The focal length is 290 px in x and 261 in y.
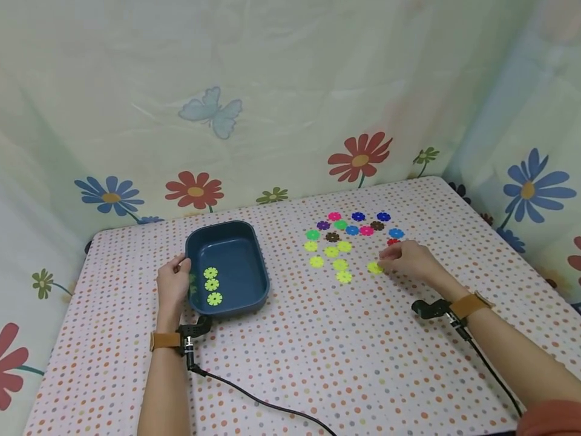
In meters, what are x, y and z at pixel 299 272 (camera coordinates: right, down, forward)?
(0.017, 0.137, 0.658)

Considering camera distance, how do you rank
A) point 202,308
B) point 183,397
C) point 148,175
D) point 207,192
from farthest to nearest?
point 207,192
point 148,175
point 202,308
point 183,397

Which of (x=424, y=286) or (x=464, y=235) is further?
(x=464, y=235)

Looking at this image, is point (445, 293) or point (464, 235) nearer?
point (445, 293)

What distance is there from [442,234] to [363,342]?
350 millimetres

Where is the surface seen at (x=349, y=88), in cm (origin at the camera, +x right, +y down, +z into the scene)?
(11.5, -28.7, 59.6)

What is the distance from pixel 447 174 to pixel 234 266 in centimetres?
68.0

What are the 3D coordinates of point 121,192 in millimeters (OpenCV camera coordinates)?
(-421, -72, 671)

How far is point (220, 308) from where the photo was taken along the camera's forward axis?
1.938ft

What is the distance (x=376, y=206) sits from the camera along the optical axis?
2.613ft

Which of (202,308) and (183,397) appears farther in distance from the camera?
(202,308)

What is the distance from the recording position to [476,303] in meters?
0.476

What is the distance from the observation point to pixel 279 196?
0.815 meters

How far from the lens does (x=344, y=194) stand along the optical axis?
2.730ft

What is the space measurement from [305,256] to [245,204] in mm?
252

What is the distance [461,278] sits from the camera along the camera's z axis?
0.640m

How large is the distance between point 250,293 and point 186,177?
34.6cm

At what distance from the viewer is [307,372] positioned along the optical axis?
0.512 metres

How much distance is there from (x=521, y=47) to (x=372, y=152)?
324 millimetres

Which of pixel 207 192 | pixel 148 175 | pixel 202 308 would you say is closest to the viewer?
pixel 202 308

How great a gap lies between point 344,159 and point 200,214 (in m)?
0.427

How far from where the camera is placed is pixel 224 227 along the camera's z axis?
2.352 feet

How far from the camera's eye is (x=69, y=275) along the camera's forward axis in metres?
0.645
